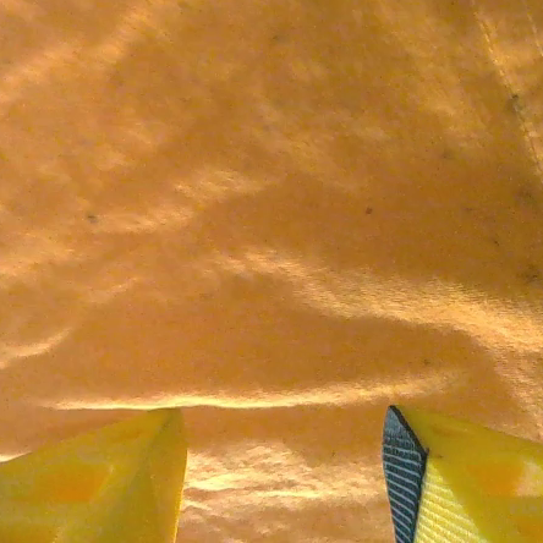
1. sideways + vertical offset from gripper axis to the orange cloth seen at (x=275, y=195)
0.2 cm left / 3.3 cm up.
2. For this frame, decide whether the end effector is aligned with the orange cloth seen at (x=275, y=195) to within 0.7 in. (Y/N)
N.
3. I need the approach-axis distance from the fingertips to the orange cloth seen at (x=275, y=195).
~4.4 cm.
